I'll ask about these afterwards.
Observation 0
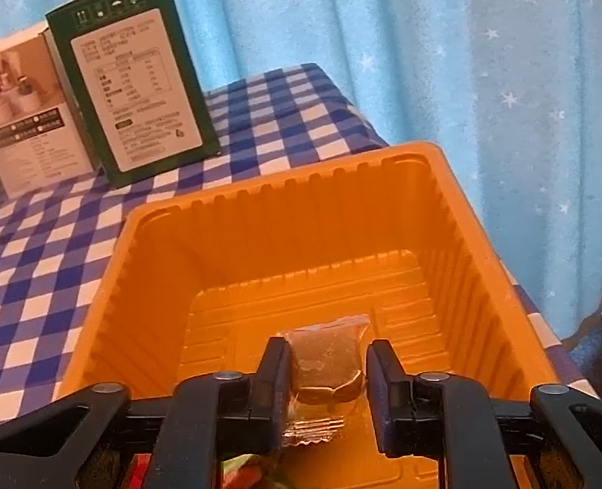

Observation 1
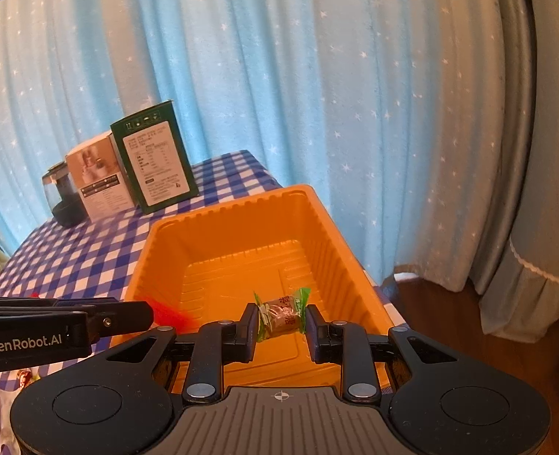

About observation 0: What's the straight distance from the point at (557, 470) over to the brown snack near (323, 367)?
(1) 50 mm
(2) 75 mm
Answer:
(2) 75 mm
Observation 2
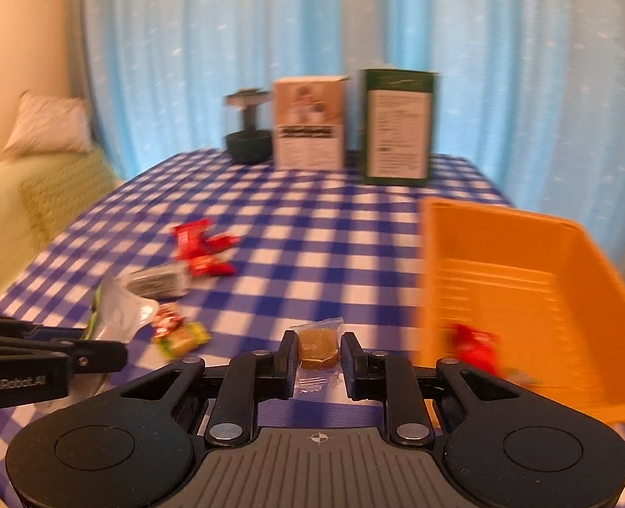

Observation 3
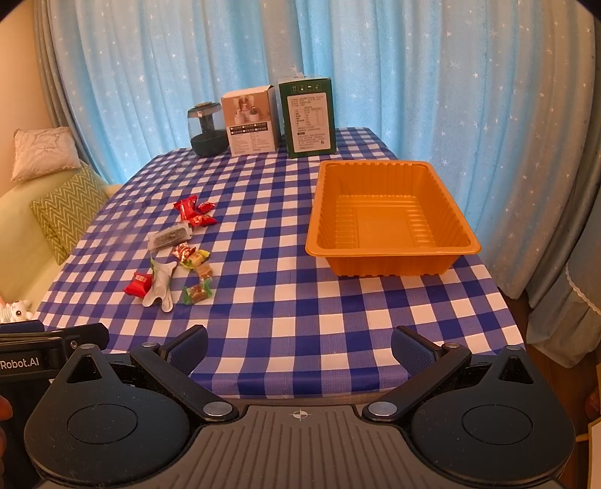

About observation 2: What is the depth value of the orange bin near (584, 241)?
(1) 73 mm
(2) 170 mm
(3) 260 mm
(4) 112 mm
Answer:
(3) 260 mm
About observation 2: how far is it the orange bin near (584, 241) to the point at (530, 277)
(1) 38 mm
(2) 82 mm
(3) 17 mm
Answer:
(2) 82 mm
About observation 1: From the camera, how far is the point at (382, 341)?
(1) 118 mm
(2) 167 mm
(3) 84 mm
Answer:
(3) 84 mm
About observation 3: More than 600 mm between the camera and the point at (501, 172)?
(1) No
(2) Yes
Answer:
(2) Yes
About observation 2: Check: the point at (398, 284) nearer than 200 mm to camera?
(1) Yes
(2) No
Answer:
(2) No
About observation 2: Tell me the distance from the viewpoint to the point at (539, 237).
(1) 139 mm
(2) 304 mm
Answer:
(2) 304 mm
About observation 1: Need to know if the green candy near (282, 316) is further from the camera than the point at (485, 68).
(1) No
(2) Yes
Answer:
(1) No
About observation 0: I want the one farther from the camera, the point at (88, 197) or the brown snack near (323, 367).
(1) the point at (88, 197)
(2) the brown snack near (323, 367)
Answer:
(1) the point at (88, 197)
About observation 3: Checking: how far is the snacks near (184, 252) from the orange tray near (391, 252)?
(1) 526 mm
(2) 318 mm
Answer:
(2) 318 mm
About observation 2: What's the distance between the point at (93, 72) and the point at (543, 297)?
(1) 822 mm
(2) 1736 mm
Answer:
(2) 1736 mm
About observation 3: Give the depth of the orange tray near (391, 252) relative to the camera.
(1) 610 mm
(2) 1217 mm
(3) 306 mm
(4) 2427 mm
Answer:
(3) 306 mm
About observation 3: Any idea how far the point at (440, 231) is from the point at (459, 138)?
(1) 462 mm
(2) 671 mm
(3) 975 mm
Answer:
(2) 671 mm
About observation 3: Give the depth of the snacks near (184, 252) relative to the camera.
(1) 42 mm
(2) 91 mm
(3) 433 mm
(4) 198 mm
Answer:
(3) 433 mm
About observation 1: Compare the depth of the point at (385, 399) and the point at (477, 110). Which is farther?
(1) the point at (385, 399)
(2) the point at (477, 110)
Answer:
(2) the point at (477, 110)
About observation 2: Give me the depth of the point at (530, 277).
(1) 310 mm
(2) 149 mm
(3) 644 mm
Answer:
(1) 310 mm
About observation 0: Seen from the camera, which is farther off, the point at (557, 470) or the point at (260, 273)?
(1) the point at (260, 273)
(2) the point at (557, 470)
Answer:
(1) the point at (260, 273)
